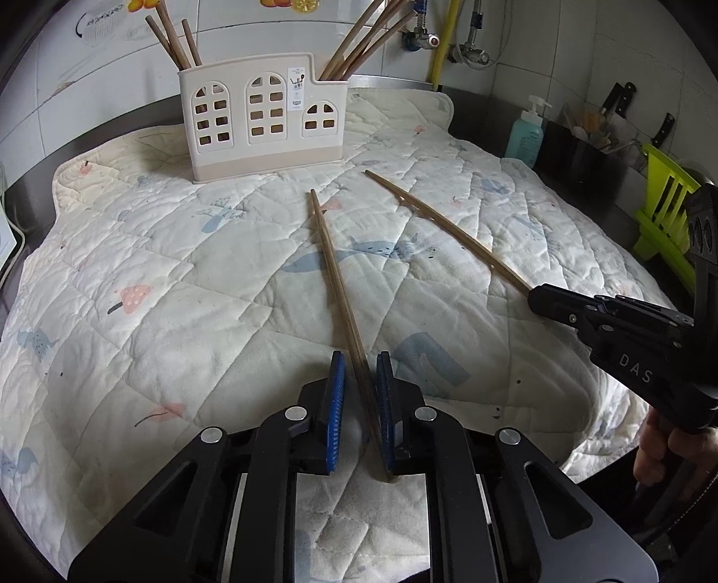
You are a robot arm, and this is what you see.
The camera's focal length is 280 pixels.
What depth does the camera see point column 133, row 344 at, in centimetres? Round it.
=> 12
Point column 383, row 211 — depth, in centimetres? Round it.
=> 24
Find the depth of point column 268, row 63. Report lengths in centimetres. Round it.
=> 20
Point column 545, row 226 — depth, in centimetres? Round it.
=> 25
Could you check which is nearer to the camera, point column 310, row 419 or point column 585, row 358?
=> point column 310, row 419
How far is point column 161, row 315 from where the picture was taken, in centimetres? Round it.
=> 14
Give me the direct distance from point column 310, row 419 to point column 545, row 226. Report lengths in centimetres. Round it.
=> 30
